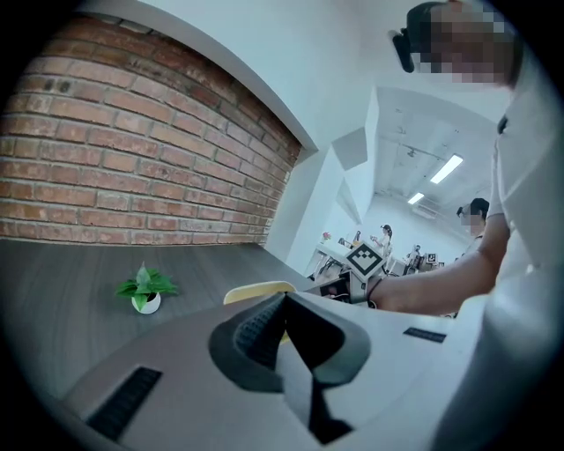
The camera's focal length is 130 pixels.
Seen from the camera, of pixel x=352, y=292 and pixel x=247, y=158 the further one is pixel x=247, y=158.
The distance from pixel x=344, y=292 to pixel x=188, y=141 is 61 cm.
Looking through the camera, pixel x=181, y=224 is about 44 cm away.
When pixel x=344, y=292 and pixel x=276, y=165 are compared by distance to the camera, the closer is pixel x=344, y=292.
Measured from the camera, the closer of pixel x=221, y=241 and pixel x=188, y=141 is pixel x=188, y=141.
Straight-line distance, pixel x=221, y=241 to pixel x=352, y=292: 59 cm.
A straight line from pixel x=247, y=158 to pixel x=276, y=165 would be 19 cm long.
